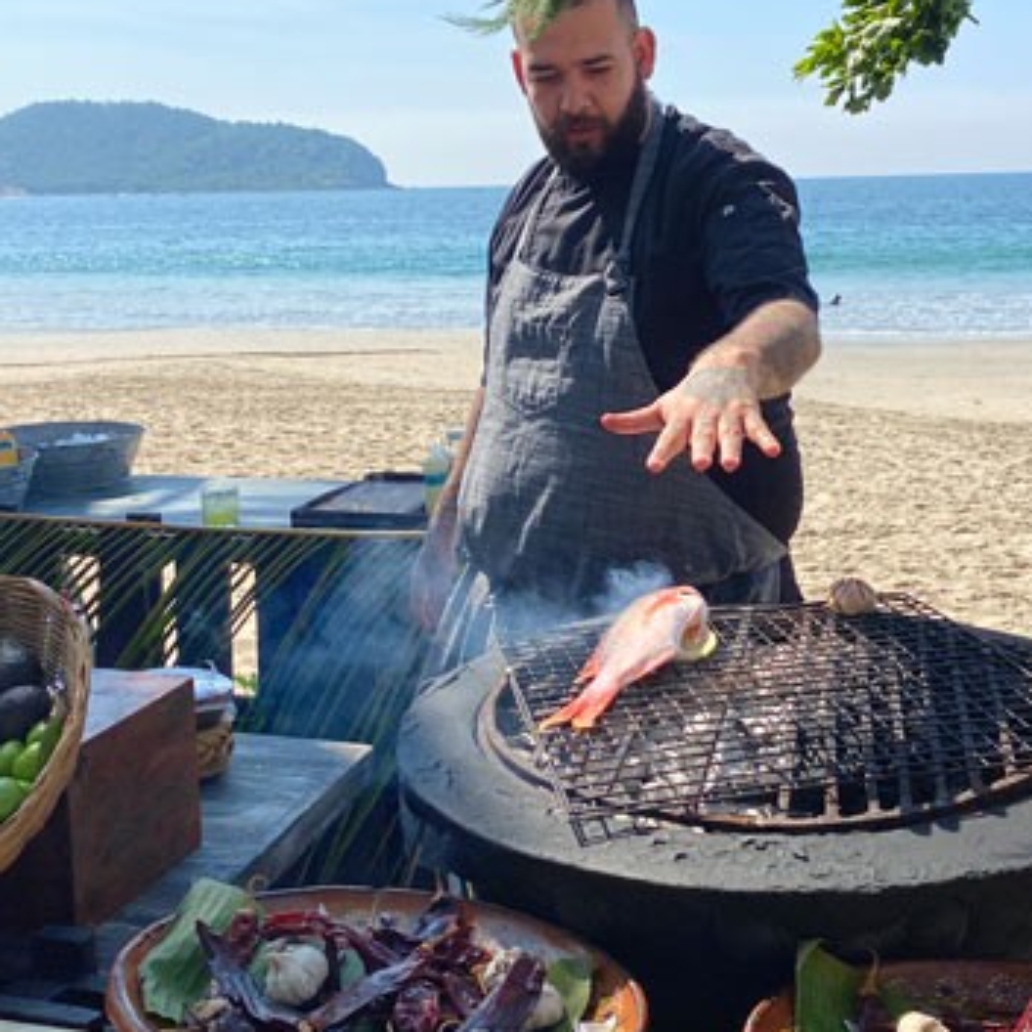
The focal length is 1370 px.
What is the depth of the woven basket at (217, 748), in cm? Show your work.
Opposite edges: (216, 715), (216, 779)
True size ≈ 13.8 cm
Apparent size = 779 − 715 = 64 px
Distance = focal length × true size / apparent size = 1370 × 13.8 / 64 = 295.4 cm
